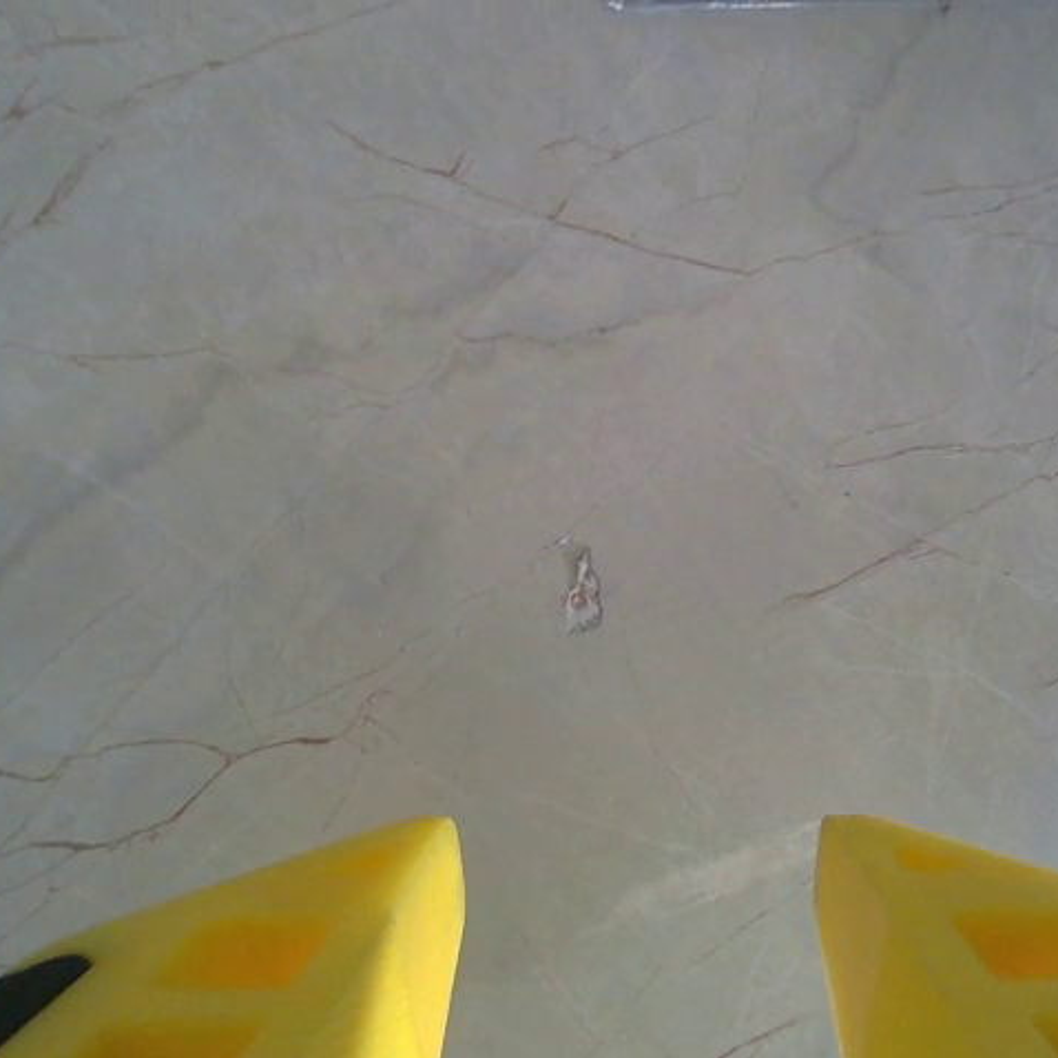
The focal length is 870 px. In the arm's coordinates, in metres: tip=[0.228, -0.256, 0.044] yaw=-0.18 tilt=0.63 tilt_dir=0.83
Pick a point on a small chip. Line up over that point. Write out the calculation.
Small chip: pixel (581, 589)
Spot straight below the gripper: (563, 803)
Gap right in the image ≈ 0.003 m
Gap up in the image ≈ 0.029 m
Image right, in the arm's axes = (cos(yaw), sin(yaw)) = (cos(-0.18), sin(-0.18)) = (0.984, -0.179)
Image up, in the arm's axes = (-sin(yaw), cos(yaw)) = (0.179, 0.984)
Move = gap right × image right + gap up × image up = 0.003 × (0.984, -0.179) + 0.029 × (0.179, 0.984) = (0.008, 0.028) m
Target = tip + move = (0.228, -0.256) + (0.008, 0.028) = (0.236, -0.228) m
Length of the move = √(0.008² + 0.028²) = 0.029 m
Lined up before moving (within 0.02 m)? 0.029 ≥ 0.02, so no
